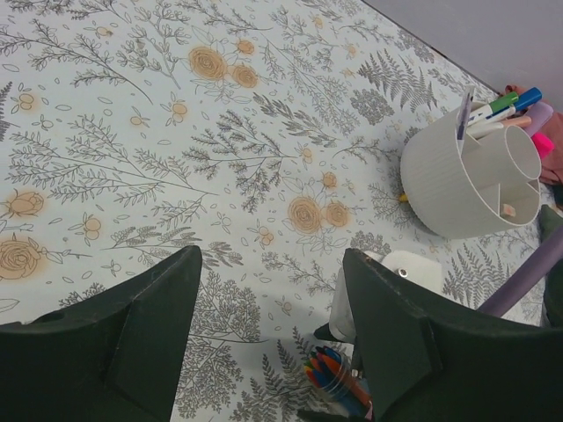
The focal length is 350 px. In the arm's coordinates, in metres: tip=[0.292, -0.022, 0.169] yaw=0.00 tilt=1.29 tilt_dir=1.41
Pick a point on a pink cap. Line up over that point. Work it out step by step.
Pink cap: pixel (544, 145)
Going straight down, the gripper lands at: (181, 297)
Gap right in the image ≈ 0.335 m
Gap up in the image ≈ 0.165 m
Image right, in the arm's axes = (cos(yaw), sin(yaw)) = (cos(0.00), sin(0.00)) = (1.000, 0.000)
Image up, in the arm's axes = (-sin(yaw), cos(yaw)) = (0.000, 1.000)
Move = gap right · image right + gap up · image up = 0.335 · (1.000, 0.000) + 0.165 · (0.000, 1.000) = (0.335, 0.165) m
Target = tip + move = (0.292, -0.022) + (0.335, 0.165) = (0.627, 0.143) m
Length of the move = √(0.335² + 0.165²) = 0.373 m
Lined up before moving (within 0.02 m)? 0.373 ≥ 0.02, so no
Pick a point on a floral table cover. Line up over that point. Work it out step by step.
Floral table cover: pixel (239, 129)
Going straight down, the gripper lands at: (181, 297)
Gap right in the image ≈ 0.039 m
Gap up in the image ≈ 0.165 m
Image right, in the arm's axes = (cos(yaw), sin(yaw)) = (cos(0.00), sin(0.00)) = (1.000, 0.000)
Image up, in the arm's axes = (-sin(yaw), cos(yaw)) = (0.000, 1.000)
Move = gap right · image right + gap up · image up = 0.039 · (1.000, 0.000) + 0.165 · (0.000, 1.000) = (0.039, 0.165) m
Target = tip + move = (0.292, -0.022) + (0.039, 0.165) = (0.331, 0.143) m
Length of the move = √(0.039² + 0.165²) = 0.170 m
Lined up before moving (within 0.02 m)? 0.170 ≥ 0.02, so no
